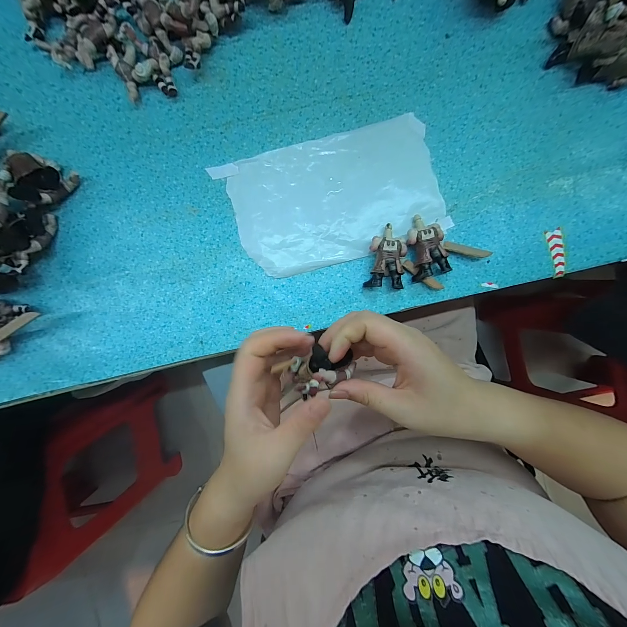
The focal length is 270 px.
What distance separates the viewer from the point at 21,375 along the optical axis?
0.26 metres

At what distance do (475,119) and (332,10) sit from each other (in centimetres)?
16.8

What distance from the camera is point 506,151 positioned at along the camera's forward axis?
258 millimetres

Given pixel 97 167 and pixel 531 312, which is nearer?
pixel 97 167

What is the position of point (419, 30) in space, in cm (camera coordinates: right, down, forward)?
(10.0, -26.6, 25.1)

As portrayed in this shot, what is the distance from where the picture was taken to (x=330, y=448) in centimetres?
31.4

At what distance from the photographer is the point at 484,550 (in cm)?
16.6

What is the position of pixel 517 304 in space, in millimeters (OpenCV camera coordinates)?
(662, -30, 866)

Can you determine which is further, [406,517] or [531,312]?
[531,312]

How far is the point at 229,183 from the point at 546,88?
31.5cm

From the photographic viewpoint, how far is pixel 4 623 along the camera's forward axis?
1.06 meters

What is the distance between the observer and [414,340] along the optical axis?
179mm

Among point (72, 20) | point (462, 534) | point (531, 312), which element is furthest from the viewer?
point (531, 312)

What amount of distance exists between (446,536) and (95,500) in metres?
1.31

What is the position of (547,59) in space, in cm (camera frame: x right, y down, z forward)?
(21.9, -23.7, 24.9)

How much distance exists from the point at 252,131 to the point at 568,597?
0.39 meters

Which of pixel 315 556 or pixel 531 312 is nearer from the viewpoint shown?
pixel 315 556

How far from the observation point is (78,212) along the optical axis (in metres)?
0.26

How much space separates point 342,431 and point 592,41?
0.43 meters

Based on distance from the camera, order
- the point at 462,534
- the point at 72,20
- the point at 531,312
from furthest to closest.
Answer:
the point at 531,312, the point at 72,20, the point at 462,534

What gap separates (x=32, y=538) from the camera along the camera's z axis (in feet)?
1.68

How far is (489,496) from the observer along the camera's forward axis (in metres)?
0.19

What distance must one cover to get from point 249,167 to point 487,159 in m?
0.23
